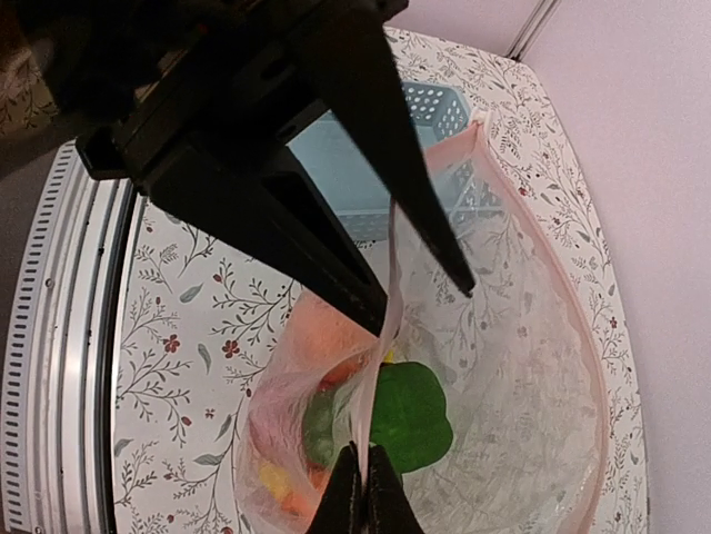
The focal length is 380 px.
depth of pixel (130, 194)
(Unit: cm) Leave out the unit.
40
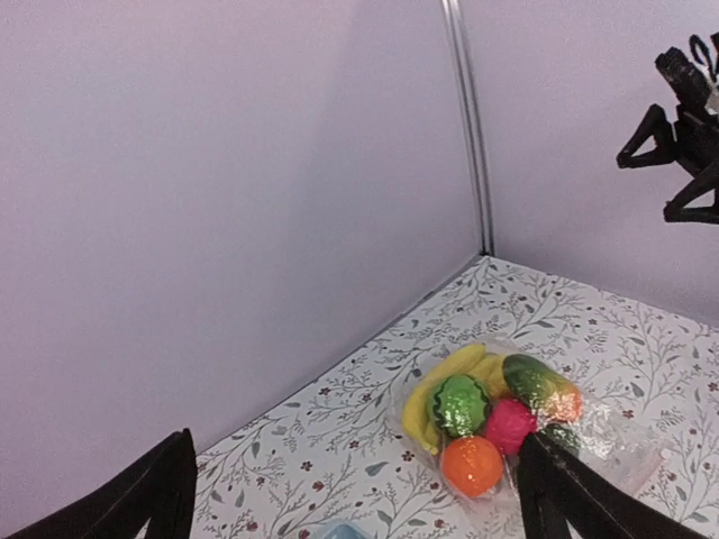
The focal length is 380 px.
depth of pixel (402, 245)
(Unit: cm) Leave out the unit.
73
